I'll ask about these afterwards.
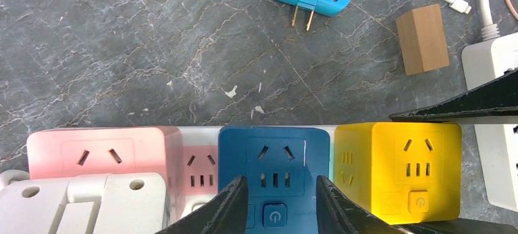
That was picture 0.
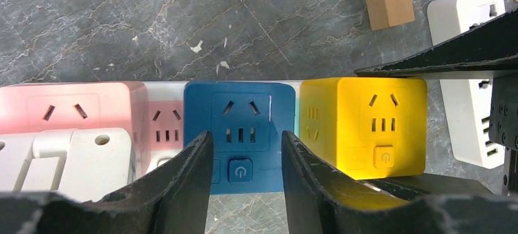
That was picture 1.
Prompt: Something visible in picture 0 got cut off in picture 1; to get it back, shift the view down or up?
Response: up

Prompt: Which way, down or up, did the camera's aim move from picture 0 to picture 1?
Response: down

